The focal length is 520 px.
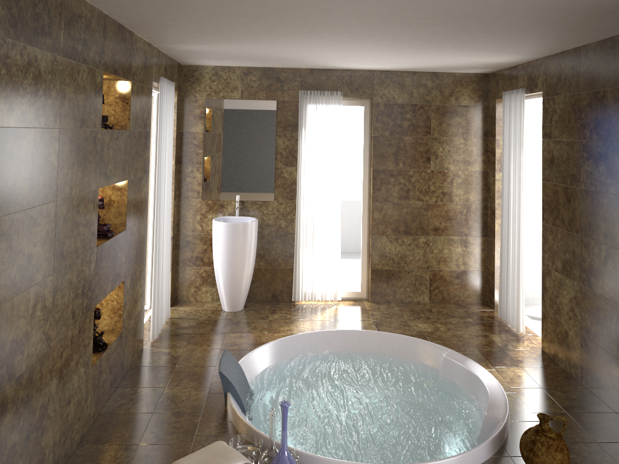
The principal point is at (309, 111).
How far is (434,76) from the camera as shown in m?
5.71

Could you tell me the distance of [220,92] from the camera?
5599 millimetres

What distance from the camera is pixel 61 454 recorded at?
2719mm

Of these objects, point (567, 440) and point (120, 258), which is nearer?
point (567, 440)

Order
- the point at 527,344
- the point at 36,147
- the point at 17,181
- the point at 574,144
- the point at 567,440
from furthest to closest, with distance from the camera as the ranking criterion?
1. the point at 527,344
2. the point at 574,144
3. the point at 567,440
4. the point at 36,147
5. the point at 17,181

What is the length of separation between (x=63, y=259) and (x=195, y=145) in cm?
291

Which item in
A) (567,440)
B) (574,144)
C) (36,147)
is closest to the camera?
(36,147)

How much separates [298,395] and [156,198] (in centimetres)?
198

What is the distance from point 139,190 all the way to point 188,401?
5.03 feet

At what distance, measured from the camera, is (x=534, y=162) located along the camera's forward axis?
5.37 m

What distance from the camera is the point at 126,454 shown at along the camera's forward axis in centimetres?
288

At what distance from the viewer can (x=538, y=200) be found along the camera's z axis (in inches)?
210

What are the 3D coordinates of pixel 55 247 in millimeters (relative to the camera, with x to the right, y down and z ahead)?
(-1259, 673, 2594)

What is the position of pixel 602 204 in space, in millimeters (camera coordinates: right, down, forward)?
(2039, 645, 3637)

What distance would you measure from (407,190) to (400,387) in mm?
2377

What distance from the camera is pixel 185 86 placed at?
5.59m

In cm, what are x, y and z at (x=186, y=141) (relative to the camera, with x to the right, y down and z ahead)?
(-131, 32, 556)

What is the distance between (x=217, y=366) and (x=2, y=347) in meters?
1.90

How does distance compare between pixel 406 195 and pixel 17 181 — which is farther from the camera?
pixel 406 195

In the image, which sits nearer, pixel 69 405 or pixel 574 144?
pixel 69 405

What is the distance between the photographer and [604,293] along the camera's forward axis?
3584mm

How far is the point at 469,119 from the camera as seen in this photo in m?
5.71

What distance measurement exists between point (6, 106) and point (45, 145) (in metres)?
0.39
